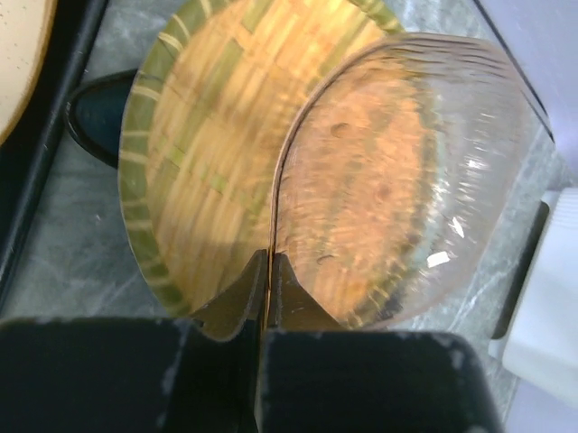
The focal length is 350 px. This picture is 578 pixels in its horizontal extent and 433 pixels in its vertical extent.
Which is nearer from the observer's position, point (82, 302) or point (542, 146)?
point (82, 302)

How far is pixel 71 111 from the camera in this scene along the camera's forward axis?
12.3 cm

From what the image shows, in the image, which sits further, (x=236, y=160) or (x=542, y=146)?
(x=542, y=146)

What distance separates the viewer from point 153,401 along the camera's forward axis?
0.099 feet

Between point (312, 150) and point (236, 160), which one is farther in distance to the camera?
point (312, 150)

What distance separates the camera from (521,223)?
1.740 ft

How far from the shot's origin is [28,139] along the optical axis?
0.134 meters

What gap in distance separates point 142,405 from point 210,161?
0.386 ft

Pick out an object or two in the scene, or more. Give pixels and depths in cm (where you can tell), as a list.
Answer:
- bamboo-patterned plate [198, 153]: 13.4 cm
- cream plate [18, 53]: 12.2 cm
- dark plate [95, 122]: 12.7 cm
- clear plate [425, 162]

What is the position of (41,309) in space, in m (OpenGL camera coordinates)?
(-0.115, -0.043, -0.164)

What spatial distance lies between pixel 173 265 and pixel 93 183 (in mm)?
71

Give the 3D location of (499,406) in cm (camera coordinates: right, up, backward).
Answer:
(39.9, -35.4, -65.8)

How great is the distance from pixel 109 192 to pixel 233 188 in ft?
0.222

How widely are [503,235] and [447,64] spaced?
1.323 feet

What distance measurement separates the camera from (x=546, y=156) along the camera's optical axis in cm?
54.1

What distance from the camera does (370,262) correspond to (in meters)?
0.207

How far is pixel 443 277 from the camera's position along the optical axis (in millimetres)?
233

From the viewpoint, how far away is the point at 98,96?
12.5 centimetres
